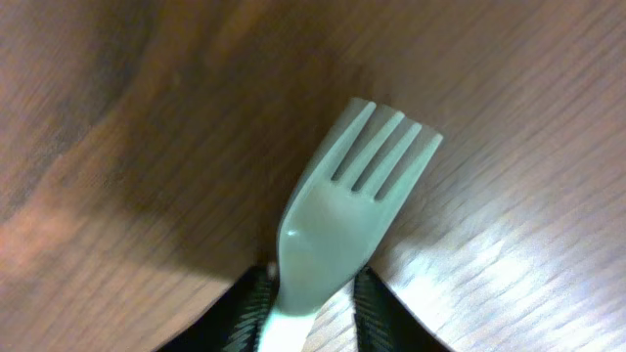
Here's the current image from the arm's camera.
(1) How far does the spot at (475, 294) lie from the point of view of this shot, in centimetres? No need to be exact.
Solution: Approximately 10 centimetres
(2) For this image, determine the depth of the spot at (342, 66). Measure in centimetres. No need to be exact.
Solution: Approximately 8 centimetres
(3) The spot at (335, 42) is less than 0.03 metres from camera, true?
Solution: Nope
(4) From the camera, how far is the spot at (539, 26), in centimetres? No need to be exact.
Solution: Approximately 7 centimetres
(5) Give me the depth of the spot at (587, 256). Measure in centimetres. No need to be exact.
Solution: Approximately 9 centimetres
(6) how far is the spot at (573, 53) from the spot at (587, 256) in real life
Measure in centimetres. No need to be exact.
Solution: Approximately 6 centimetres
